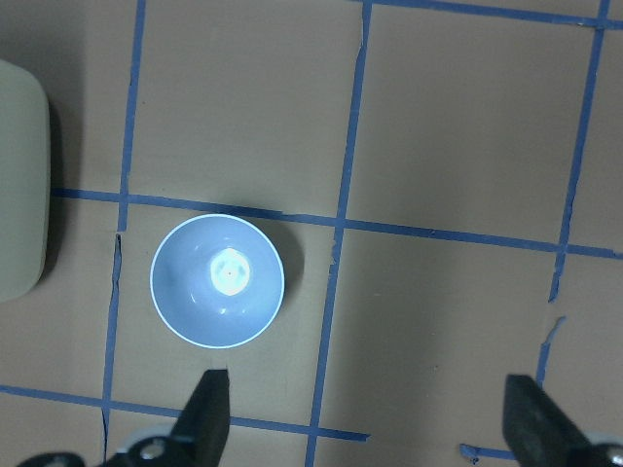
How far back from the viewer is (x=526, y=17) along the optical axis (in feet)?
1.532

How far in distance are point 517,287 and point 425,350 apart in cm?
12.1

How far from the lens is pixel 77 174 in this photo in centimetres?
50.6

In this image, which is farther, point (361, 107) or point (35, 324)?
point (35, 324)

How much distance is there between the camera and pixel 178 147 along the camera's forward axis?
1.633 feet

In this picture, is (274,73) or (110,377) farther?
(110,377)

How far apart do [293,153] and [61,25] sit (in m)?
0.289

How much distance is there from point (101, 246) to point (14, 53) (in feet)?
0.763

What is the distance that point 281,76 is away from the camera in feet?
1.591

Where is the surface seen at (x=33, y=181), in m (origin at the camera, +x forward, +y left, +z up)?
(0.463, 0.288, 0.056)

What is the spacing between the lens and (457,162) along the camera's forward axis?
1.587 ft

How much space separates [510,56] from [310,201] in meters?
0.259

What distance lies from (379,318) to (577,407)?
0.241m

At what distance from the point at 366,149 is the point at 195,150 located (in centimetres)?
18.8

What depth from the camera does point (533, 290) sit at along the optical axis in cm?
49.1

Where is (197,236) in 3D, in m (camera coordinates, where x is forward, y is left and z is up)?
(0.474, 0.122, -0.001)

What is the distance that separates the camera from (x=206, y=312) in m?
0.495

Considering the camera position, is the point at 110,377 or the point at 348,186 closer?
the point at 348,186

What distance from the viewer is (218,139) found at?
49.5 centimetres

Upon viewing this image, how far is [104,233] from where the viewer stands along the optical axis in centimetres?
51.1

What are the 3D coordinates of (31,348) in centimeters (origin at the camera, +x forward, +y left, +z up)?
(52.7, 33.0, -13.3)
